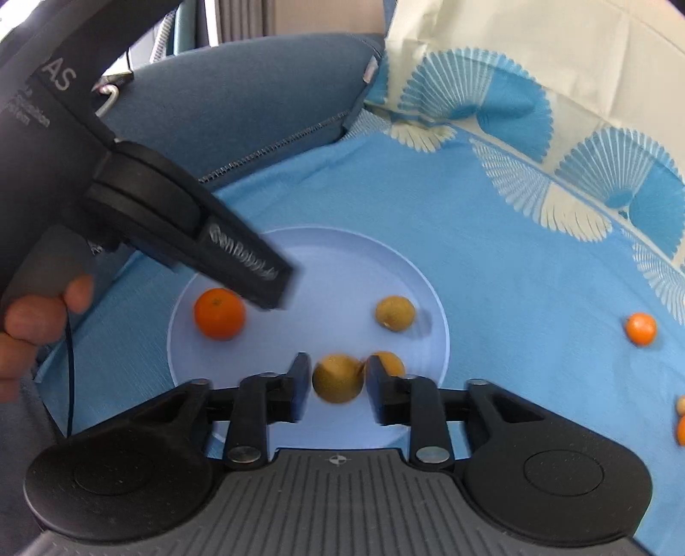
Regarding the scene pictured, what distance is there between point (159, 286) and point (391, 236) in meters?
0.218

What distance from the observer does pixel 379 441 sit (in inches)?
6.49

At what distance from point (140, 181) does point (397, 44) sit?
0.512m

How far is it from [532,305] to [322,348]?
194 mm

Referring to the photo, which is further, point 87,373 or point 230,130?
point 230,130

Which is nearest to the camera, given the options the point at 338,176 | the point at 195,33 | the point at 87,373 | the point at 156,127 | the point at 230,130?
the point at 87,373

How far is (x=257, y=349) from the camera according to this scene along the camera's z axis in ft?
0.701

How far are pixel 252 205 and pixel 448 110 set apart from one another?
1.123 ft

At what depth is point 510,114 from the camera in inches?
15.16

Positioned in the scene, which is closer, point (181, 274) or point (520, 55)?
point (181, 274)

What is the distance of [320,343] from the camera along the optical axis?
22.0cm

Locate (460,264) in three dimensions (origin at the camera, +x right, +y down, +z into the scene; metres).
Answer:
(0.112, -0.021, 0.285)

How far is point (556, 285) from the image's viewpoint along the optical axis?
0.273 metres

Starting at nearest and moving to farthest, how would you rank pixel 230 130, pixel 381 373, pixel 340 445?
pixel 381 373, pixel 340 445, pixel 230 130

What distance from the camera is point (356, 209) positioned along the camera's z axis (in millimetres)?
328

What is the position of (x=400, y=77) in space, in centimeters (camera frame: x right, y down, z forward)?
(9.7, -33.8, 42.9)

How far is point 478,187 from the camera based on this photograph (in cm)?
36.8

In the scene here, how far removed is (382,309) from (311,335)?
5.4cm

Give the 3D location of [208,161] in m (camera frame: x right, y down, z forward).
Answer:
(-0.137, -0.131, 0.295)

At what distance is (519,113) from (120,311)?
560 mm

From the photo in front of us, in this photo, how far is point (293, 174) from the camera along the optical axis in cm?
34.8

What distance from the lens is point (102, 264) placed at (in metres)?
0.233
